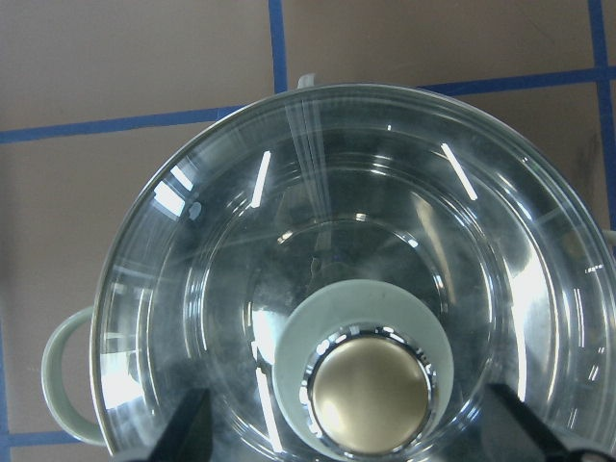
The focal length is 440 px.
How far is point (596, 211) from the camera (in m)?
0.33
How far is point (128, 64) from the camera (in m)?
0.34
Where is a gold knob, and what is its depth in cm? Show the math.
Pixel: (371, 390)
Edges: (324, 358), (417, 432)
Apparent size = sqrt((417 - 324)**2 + (432 - 358)**2) = 119 px
True size ~ 3.7 cm
Distance from the camera = focal length * true size / apparent size = 440 * 3.7 / 119 = 13.7 cm
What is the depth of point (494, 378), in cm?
23.5
